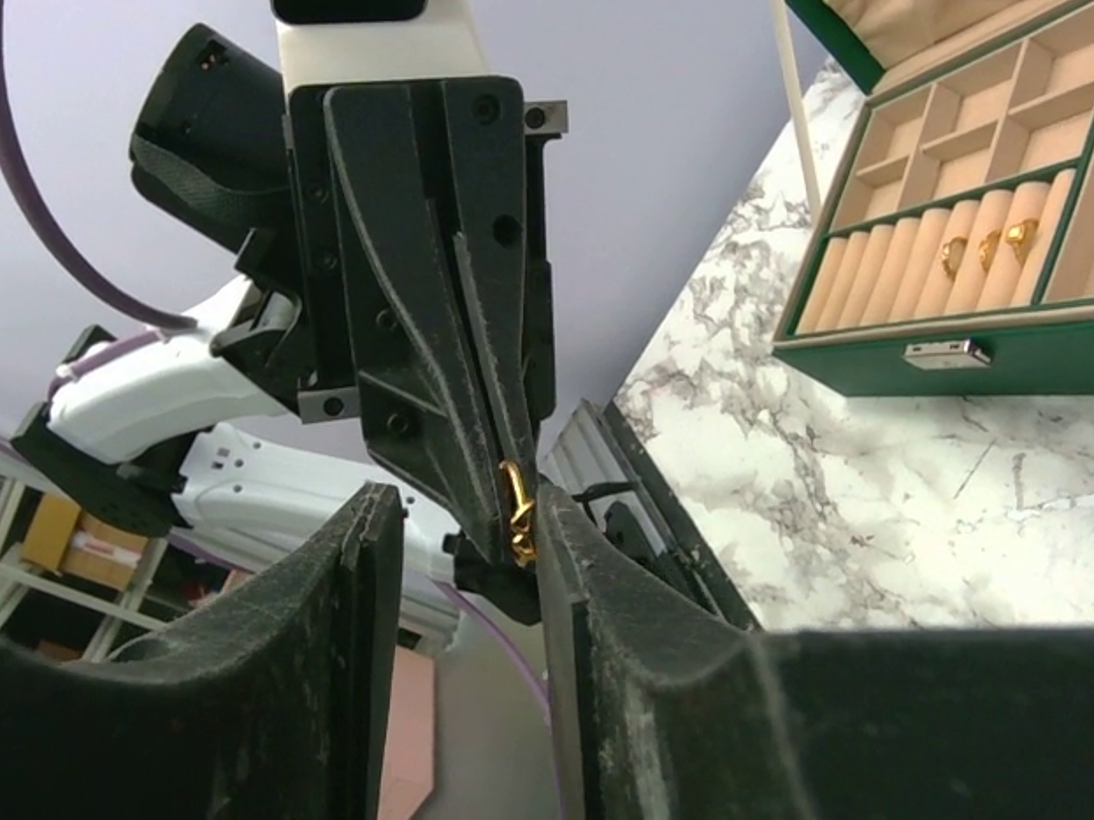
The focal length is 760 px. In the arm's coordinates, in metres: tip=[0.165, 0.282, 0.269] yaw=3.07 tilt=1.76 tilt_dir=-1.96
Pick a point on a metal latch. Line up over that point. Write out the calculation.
Metal latch: at (947, 353)
Spot straight below the gripper: right of the image
Error right in the image ≈ 0.061 m (measured parallel to the ground, though from here the point appears left of the landing spot)
Error up in the image ≈ 0.171 m
Image right, in the arm's axes = (cos(yaw), sin(yaw)) = (cos(3.07), sin(3.07)) = (-0.997, 0.072)
Image up, in the arm's axes = (-sin(yaw), cos(yaw)) = (-0.072, -0.997)
Move = error right × image right + error up × image up = 0.061 × (-0.997, 0.072) + 0.171 × (-0.072, -0.997) = (-0.073, -0.166) m
Goal = tip + move = (0.165, 0.282) + (-0.073, -0.166) = (0.092, 0.116) m
Distance to move = √((-0.073)² + (-0.166)²) = 0.181 m
Already lined up (within 0.02 m)? 0.181 ≥ 0.02, so no
